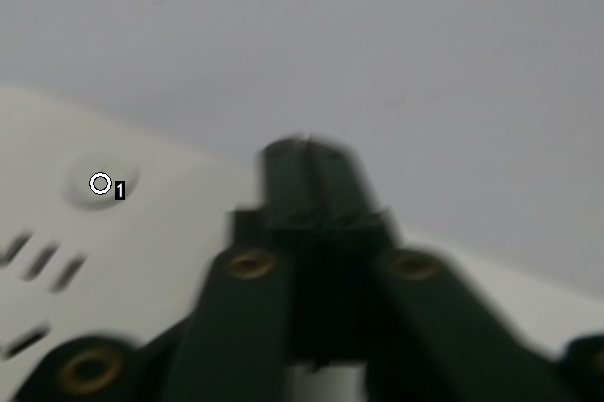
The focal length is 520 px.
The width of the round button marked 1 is 1.4 cm.
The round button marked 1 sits 11.1 cm from the camera.
